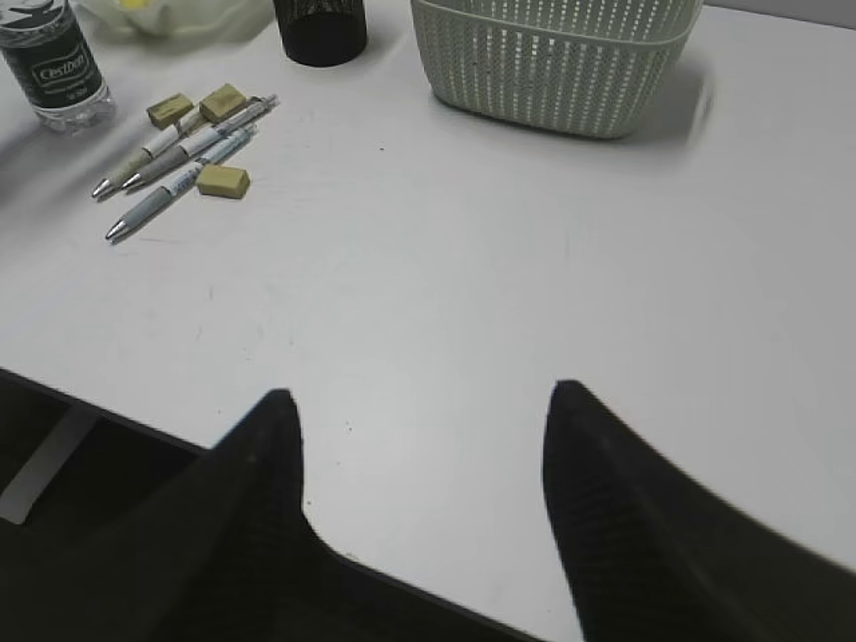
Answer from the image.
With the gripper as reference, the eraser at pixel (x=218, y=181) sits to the left.
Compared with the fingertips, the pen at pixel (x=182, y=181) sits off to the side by 17.4 centimeters left.
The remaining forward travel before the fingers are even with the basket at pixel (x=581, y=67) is 37.9 centimeters.
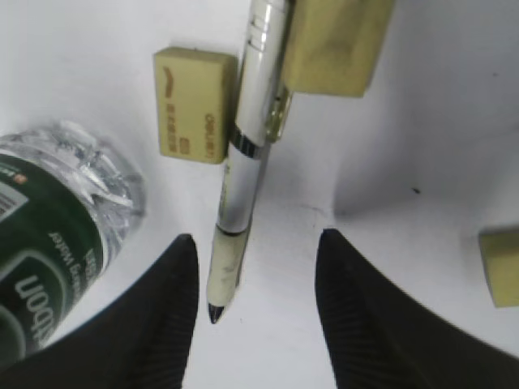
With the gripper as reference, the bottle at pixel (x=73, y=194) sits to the left.
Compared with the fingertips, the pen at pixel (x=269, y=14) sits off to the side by 0.4 centimeters right.
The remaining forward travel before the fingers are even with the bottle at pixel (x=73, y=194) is 1.2 centimeters.
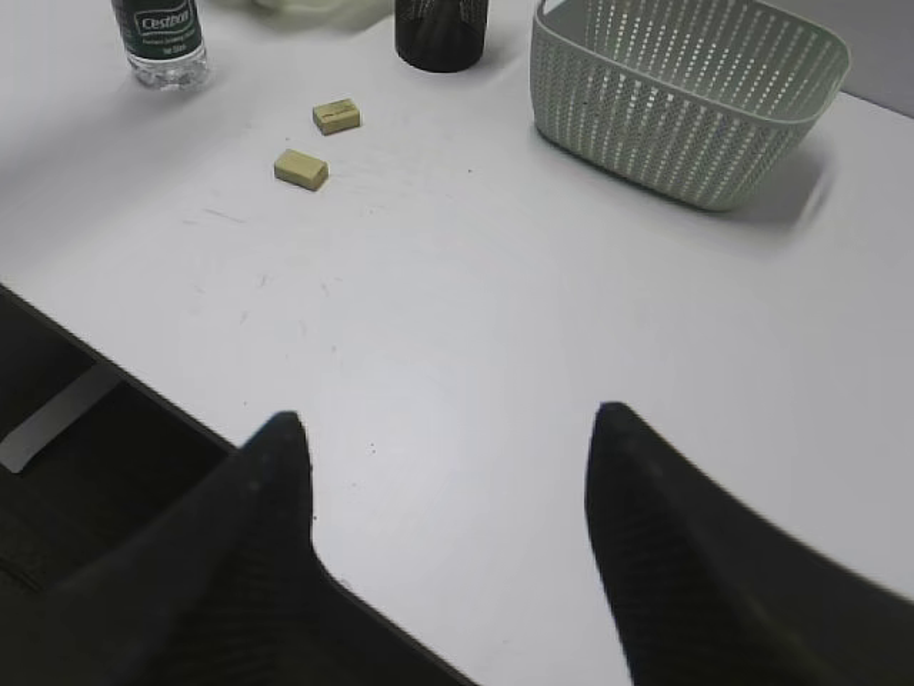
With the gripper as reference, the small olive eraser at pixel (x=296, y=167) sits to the left.
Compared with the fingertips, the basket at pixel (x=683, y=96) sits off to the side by 15.5 centimeters right.
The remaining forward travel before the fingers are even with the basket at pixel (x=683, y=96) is 36.8 centimeters.
